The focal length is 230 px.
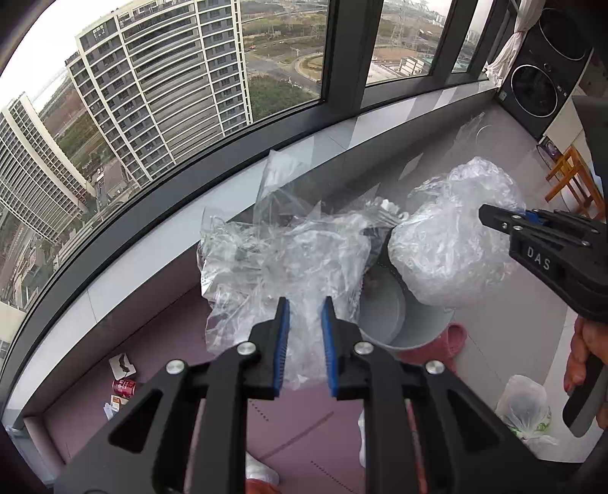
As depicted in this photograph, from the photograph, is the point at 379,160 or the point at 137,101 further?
the point at 379,160

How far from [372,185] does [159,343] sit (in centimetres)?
76.5

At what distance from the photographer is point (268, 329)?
9.0 cm

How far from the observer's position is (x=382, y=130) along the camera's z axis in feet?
1.937

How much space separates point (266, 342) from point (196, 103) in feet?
1.790

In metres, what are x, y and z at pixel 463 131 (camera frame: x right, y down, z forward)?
(0.888, -0.655, 0.974)

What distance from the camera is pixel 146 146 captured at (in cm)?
40.8

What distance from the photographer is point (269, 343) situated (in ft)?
0.266

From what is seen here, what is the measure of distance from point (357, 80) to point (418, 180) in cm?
41.1

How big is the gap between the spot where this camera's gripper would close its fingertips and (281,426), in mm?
472

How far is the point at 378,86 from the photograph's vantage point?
67.5cm

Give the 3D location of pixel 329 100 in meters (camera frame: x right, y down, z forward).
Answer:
(0.074, -0.446, 0.610)

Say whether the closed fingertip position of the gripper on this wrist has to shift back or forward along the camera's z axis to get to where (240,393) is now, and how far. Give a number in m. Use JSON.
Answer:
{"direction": "back", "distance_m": 0.074}

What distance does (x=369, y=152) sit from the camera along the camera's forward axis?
0.632 meters

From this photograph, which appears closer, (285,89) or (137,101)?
(137,101)

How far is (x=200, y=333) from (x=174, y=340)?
75mm

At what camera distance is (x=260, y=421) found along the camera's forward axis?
419 mm

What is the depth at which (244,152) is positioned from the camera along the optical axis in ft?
1.611

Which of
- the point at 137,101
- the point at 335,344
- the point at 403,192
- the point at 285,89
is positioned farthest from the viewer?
the point at 403,192

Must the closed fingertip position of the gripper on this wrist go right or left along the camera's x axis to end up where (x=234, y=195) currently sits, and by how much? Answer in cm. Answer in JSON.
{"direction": "left", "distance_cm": 14.3}

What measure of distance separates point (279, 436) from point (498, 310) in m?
0.746

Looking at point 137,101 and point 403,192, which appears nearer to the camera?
point 137,101

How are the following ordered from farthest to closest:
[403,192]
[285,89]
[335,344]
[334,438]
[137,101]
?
[403,192] → [285,89] → [334,438] → [137,101] → [335,344]

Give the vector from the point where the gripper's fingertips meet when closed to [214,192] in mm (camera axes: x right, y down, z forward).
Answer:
(-188, -150, 324)

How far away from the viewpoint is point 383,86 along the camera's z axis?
0.685m

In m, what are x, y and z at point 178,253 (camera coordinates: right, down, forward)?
(-0.241, 0.010, 0.403)

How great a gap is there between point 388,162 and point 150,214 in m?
0.767
